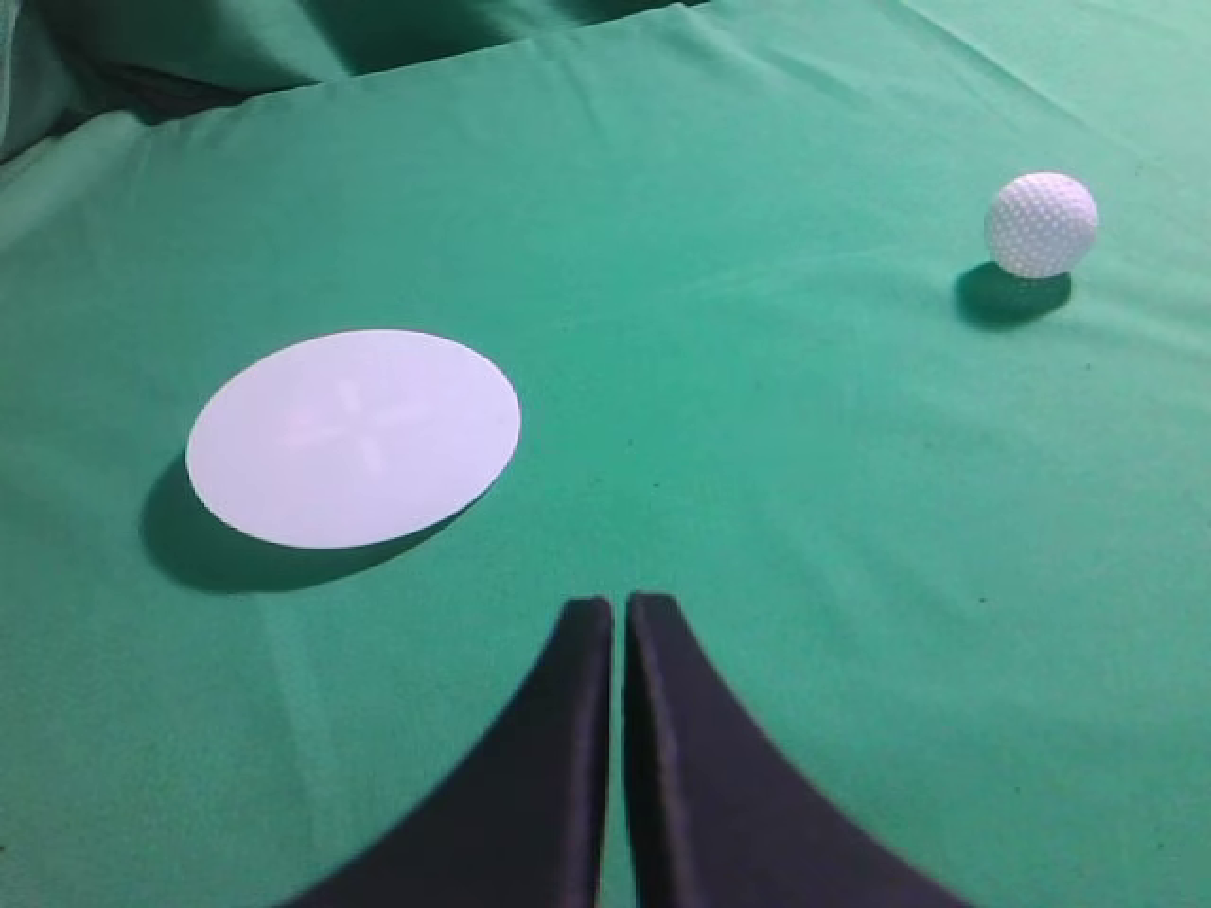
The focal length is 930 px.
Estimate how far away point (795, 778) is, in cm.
7.8
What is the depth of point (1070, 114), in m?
0.47
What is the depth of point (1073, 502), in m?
0.28
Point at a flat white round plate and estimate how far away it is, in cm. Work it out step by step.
Pixel: (354, 436)
Endpoints: (190, 475), (519, 402)
Size in the image = sqrt((519 - 190)^2 + (475 - 402)^2) = 337 px
Actual size ≈ 11.8 cm
Depth = focal length * actual size / size in the image = 930 * 11.8 / 337 = 32.6 cm
